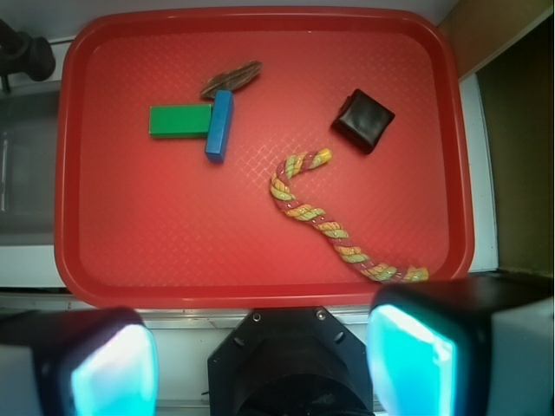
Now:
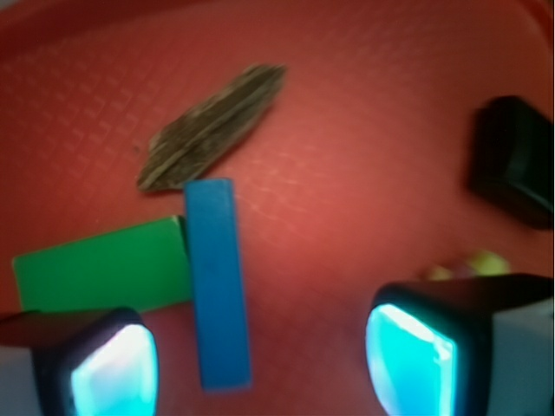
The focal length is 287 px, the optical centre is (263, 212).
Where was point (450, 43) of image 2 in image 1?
[347, 66]
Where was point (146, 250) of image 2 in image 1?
[197, 114]
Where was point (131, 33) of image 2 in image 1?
[210, 38]
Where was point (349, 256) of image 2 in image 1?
[272, 140]
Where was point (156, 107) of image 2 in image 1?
[213, 68]
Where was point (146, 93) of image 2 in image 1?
[211, 62]
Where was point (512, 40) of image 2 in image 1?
[387, 69]
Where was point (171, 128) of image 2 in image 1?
[217, 77]
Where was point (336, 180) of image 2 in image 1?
[276, 111]
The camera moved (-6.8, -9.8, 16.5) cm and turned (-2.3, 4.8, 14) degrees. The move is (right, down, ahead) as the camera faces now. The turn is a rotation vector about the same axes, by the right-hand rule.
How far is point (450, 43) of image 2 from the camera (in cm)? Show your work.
In image 1: (347, 66)
Lens distortion: too large to triangulate
Depth by eye ~ 12.9 cm
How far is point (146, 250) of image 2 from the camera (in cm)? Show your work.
In image 1: (197, 114)
Lens distortion: small
With the camera's turn undone = (197, 114) rotated by (2.3, -4.8, -14) degrees = (146, 121)
Parallax in y = 121 - 250 = -129 px
Pixels from centre = 121 - 212 = -91 px
Depth = (focal length * move down - pixels from centre * move ahead) / parallax = (287 * (-9.8) - (-91) * 16.5) / (-129) = (-2812.6 - (-1501.5)) / (-129) = -1311.1 / (-129) = 10.2 cm
